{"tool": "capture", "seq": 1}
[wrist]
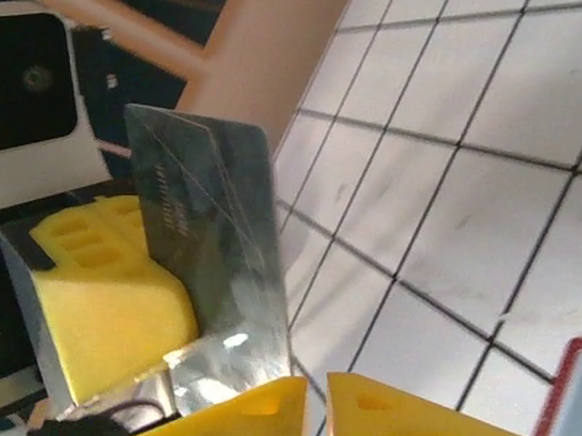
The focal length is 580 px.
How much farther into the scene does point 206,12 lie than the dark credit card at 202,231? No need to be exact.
56 centimetres

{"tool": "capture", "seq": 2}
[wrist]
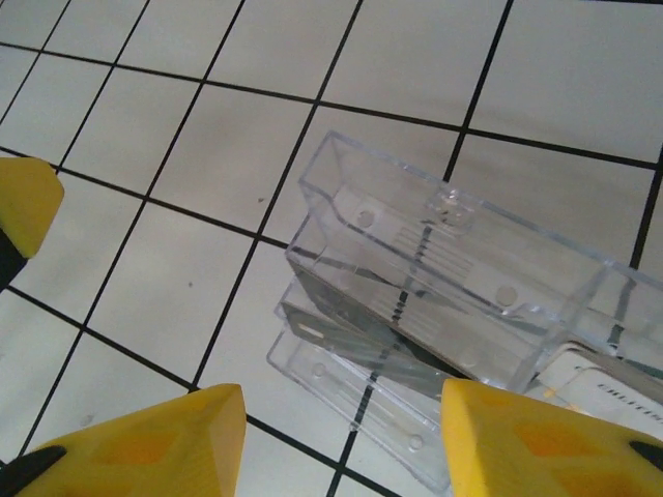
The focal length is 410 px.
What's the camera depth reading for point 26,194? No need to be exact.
13 centimetres

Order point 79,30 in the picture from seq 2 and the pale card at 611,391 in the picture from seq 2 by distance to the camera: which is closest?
the pale card at 611,391 in the picture from seq 2

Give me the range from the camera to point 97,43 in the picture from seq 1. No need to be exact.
19 centimetres

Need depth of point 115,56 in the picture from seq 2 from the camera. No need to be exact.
35 centimetres

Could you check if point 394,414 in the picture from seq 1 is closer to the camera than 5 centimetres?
no

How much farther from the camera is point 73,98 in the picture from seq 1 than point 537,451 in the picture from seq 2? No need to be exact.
12 centimetres

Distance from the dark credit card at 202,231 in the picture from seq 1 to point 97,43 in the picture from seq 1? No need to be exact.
11 centimetres

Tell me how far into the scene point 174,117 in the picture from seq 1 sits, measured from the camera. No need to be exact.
11 centimetres

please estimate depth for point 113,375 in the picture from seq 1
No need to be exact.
14 centimetres

